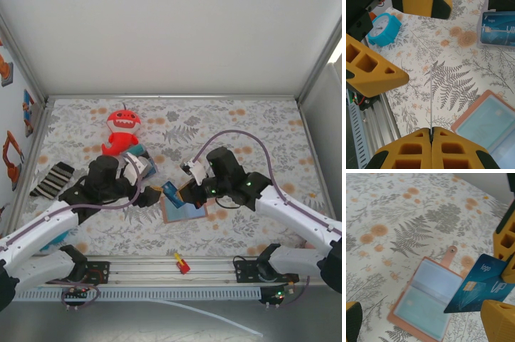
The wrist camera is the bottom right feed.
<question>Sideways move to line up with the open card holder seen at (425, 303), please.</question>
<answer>10 mm right</answer>
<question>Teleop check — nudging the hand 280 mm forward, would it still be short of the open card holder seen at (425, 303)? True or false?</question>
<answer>false</answer>
